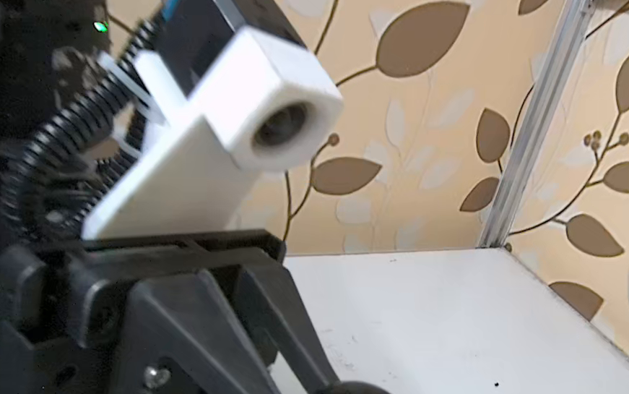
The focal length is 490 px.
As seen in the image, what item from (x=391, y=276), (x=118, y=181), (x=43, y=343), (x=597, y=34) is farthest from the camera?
(x=597, y=34)

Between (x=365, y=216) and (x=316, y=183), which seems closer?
(x=316, y=183)

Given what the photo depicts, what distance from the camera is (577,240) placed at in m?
0.719

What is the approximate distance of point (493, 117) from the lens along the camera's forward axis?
0.785m

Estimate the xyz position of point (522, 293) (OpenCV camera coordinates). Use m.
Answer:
(0.321, 0.136, 0.693)

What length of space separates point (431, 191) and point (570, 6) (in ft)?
1.111

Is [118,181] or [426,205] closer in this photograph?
[118,181]

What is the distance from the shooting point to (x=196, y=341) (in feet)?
0.476

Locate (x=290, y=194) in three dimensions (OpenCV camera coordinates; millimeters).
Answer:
(-27, 0, 714)

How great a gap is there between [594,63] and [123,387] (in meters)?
0.786

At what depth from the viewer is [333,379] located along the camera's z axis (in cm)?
16.0

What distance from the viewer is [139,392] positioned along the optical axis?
155 millimetres

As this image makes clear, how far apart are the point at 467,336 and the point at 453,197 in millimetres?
307

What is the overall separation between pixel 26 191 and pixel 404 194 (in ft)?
2.178

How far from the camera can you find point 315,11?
2.046 feet

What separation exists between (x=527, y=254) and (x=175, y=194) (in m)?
0.776

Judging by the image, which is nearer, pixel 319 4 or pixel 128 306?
pixel 128 306

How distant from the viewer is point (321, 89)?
0.148 meters

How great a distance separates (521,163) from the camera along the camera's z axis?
0.819 m

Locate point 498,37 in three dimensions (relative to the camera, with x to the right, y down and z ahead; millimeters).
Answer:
(279, -221, 728)

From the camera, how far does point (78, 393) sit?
0.163 meters

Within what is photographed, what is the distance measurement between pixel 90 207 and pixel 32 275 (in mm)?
33

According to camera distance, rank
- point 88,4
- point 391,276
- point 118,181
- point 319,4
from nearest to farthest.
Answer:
point 118,181
point 88,4
point 319,4
point 391,276
